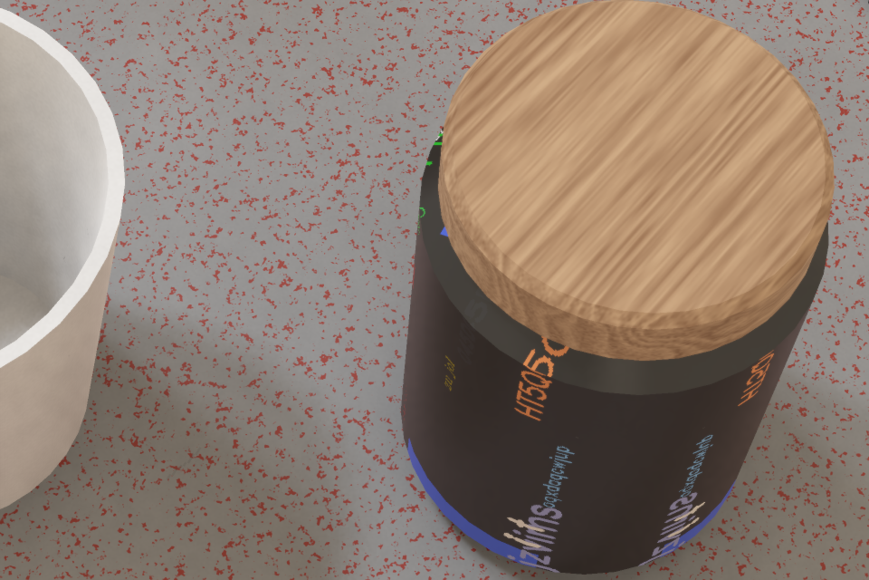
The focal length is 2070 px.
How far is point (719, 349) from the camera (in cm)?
35.9
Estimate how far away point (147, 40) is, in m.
0.498
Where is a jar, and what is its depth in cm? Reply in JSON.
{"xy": [608, 280], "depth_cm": 34.6}
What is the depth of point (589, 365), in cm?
35.7
